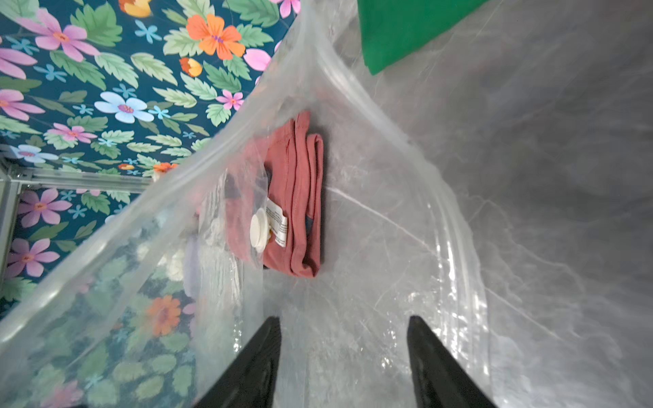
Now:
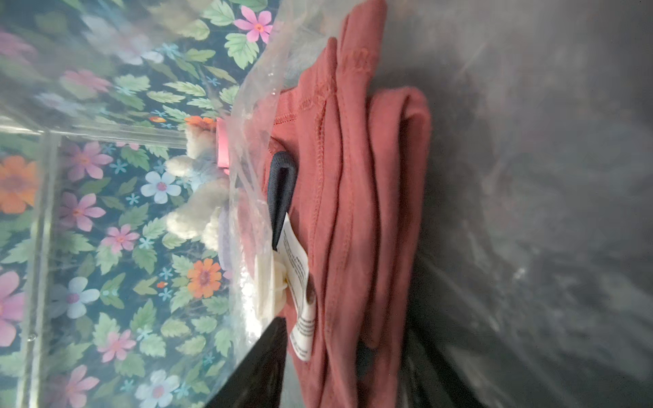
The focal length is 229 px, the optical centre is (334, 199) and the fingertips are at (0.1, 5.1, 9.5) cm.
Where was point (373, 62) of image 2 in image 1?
[307, 127]
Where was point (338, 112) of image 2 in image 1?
[295, 143]
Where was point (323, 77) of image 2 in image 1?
[288, 131]
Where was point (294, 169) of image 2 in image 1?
[268, 174]
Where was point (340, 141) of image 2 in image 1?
[296, 153]
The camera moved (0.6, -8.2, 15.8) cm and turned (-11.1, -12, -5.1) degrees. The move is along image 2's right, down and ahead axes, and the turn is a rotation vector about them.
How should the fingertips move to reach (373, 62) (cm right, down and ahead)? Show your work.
Match in image 1: (307, 127)
Lens distortion: small, but non-square pixels can throw off triangulation
Estimated depth ~ 7.8 cm
Right of the camera ~ 1.3 cm
Down from the camera ~ -4.3 cm
From the fingertips = (right, down, depth) - fingertips = (1.3, -4.3, 7.8) - (0.1, 5.1, 9.5) = (1.2, -9.4, -1.7) cm
If I closed now, would that point be between the fingertips? no
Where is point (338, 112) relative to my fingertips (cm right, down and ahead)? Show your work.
Match in image 1: (295, 143)
Lens distortion: small, but non-square pixels can throw off triangulation
Estimated depth ~ 9.0 cm
Right of the camera ~ 0.2 cm
Down from the camera ~ -3.2 cm
From the fingertips = (right, down, depth) - fingertips = (0.2, -3.2, 9.0) - (0.1, 5.1, 9.5) = (0.1, -8.3, -0.5) cm
If I closed now, would that point be between the fingertips? no
